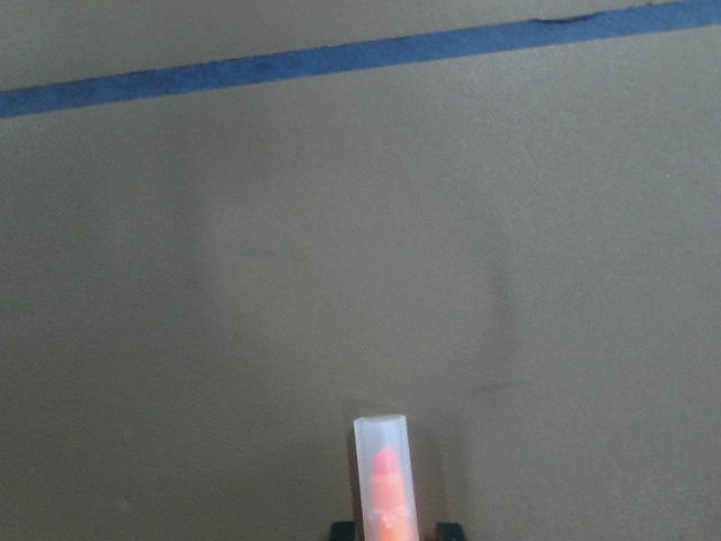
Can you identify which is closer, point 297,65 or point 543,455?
point 543,455

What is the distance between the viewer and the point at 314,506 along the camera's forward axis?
0.159 meters

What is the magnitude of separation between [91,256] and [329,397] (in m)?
0.091

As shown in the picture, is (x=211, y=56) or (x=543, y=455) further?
(x=211, y=56)

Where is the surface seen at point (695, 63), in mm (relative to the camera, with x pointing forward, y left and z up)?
(174, -112, 70)

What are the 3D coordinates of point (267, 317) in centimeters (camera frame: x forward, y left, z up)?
(16.8, 3.0, -1.4)

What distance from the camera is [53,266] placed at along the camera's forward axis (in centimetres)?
17.3

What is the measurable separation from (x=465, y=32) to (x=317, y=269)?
9.6 cm

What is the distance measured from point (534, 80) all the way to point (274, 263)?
106 millimetres

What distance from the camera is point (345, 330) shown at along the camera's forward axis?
6.54 inches

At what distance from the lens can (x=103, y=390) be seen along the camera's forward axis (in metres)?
0.167

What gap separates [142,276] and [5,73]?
9.0 cm

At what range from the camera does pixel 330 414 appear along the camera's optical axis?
0.163 meters

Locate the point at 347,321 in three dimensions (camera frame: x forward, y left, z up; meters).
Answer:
(0.167, 0.004, -0.015)

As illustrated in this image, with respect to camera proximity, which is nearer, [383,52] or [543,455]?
[543,455]

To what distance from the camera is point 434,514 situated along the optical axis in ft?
0.516

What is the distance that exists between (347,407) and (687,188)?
12.9 cm

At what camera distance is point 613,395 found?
16.0 cm

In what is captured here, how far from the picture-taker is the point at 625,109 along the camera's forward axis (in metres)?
0.172

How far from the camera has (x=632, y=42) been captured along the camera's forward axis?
17.6 cm
